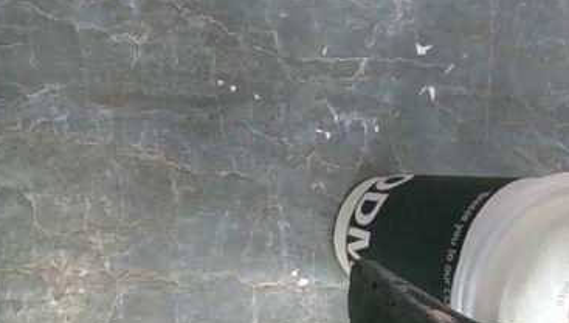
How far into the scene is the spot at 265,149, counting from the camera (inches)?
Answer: 13.5
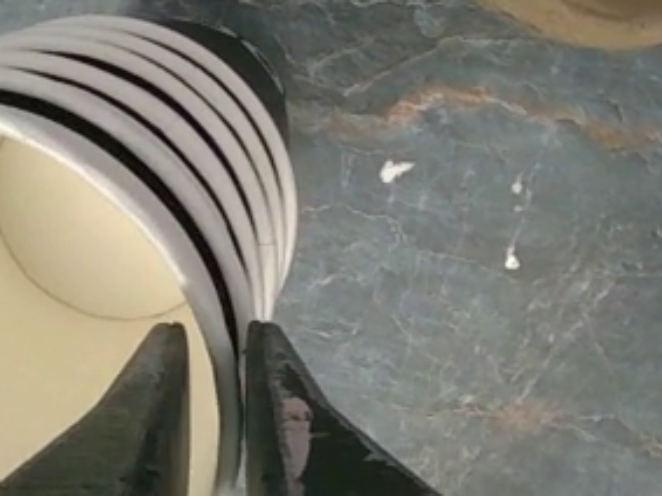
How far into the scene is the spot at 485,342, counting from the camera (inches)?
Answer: 13.5
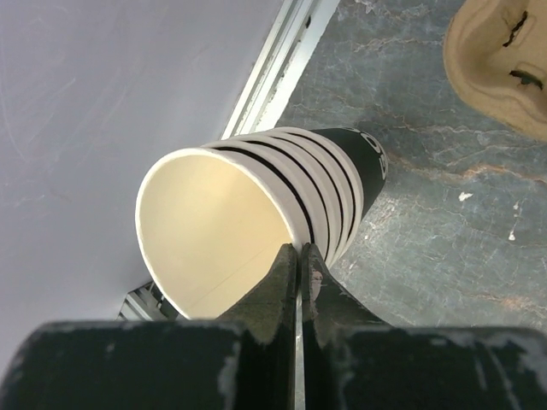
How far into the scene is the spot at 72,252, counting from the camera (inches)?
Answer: 16.1
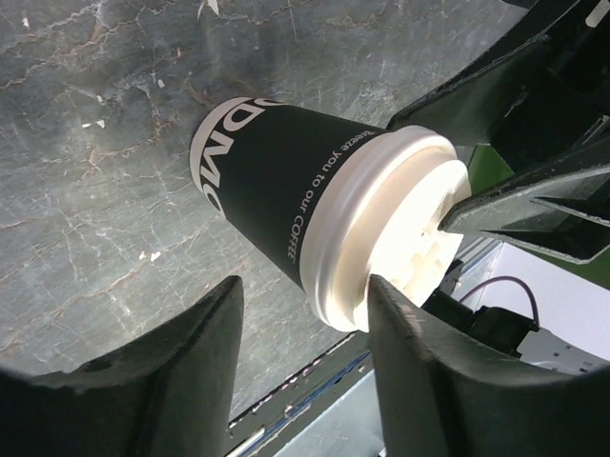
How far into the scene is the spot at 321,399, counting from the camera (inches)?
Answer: 19.1
